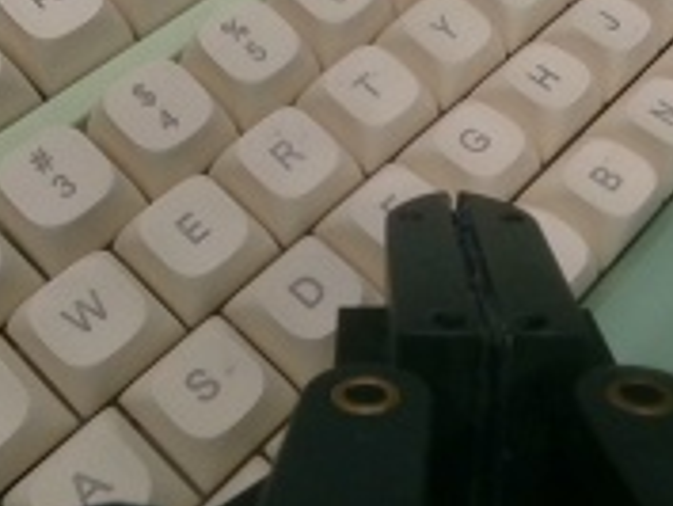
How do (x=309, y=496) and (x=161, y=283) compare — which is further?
(x=161, y=283)

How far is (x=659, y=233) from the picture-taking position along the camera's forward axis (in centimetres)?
12.8

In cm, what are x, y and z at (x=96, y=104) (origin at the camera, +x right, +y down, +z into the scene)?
(-3.7, -2.3, 12.9)

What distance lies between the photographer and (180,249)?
11.9cm

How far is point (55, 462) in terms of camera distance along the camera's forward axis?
10.6 cm

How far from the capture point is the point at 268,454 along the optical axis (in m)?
0.111

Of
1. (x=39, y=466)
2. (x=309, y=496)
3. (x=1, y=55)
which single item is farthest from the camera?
(x=1, y=55)

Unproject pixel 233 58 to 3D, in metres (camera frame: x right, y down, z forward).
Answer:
(-0.016, -0.031, 0.132)

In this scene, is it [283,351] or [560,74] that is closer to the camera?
[283,351]

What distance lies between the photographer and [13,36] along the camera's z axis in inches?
5.13

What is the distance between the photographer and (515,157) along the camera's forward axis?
0.426ft

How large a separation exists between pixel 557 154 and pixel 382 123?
0.031 meters

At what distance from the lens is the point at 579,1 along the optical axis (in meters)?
0.151

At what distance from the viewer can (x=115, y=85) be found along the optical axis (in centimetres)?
12.7

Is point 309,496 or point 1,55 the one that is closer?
point 309,496

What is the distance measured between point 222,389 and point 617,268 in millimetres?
63

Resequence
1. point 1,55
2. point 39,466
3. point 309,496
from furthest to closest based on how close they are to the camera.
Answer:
point 1,55 > point 39,466 > point 309,496

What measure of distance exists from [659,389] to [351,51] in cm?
9.1

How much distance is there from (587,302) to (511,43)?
52 millimetres

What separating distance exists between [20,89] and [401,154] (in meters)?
0.061

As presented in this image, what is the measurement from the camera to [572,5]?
0.155 metres

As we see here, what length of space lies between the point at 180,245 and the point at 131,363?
0.018 meters

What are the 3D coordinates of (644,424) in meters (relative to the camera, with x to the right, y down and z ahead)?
(0.024, 0.013, 0.063)
